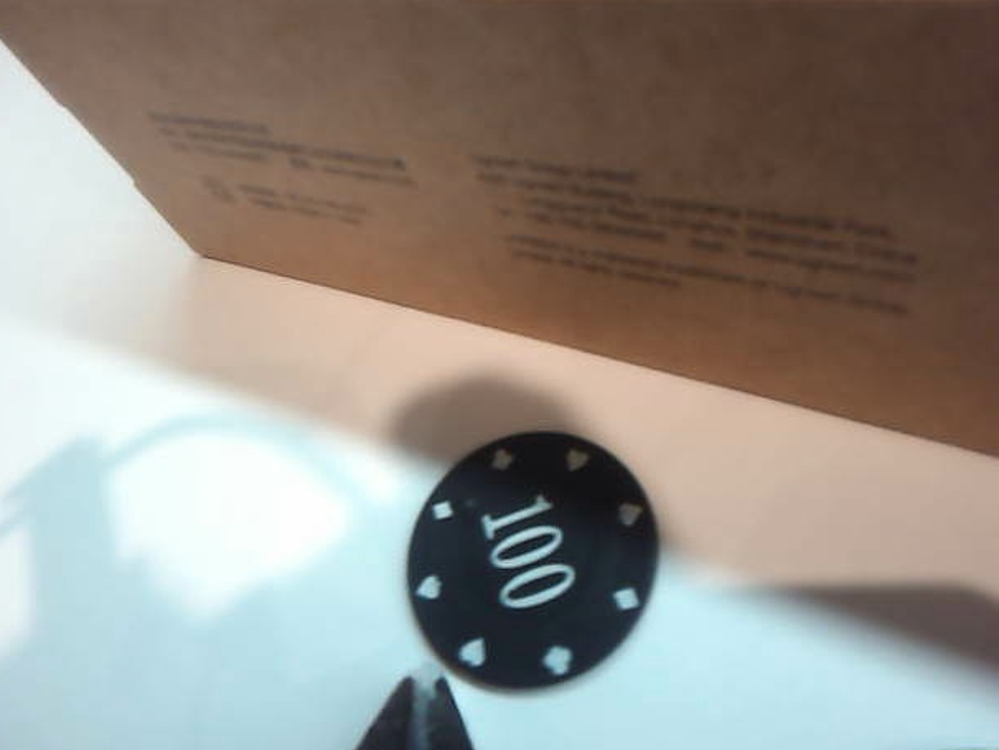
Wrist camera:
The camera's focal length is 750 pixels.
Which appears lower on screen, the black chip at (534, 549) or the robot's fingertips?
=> the robot's fingertips
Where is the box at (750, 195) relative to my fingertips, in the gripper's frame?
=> 3.7 cm right, 5.7 cm up, 2.0 cm forward
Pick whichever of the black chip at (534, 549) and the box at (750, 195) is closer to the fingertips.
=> black chip
